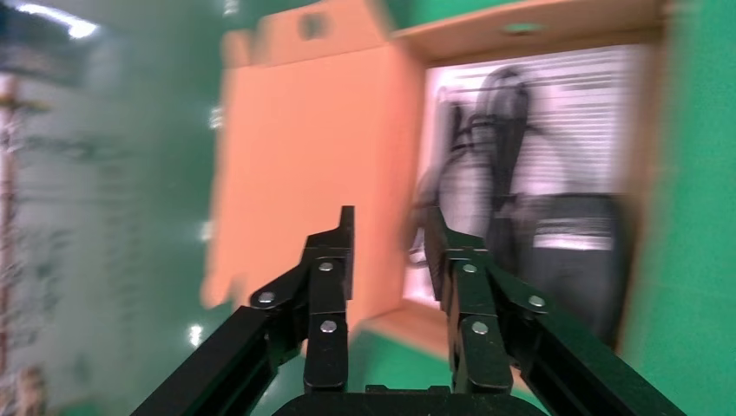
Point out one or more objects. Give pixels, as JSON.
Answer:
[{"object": "lid", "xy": [304, 156]}, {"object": "mouse", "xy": [573, 250]}]

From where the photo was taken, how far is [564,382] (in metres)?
0.092

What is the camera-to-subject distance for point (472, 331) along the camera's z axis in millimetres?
92
